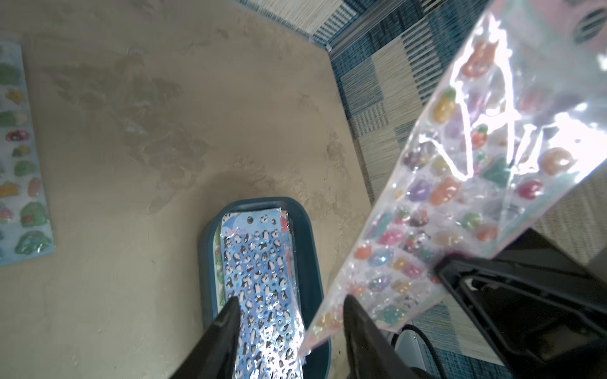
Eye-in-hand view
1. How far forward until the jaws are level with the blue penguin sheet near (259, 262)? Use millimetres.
146mm
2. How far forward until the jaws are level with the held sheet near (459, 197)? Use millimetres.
31mm
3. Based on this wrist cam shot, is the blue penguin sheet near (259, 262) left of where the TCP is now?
yes
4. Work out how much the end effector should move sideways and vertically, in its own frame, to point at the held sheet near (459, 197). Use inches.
right 3.3in; up 1.3in
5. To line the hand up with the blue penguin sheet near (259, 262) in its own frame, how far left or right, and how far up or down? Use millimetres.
left 45mm; down 127mm
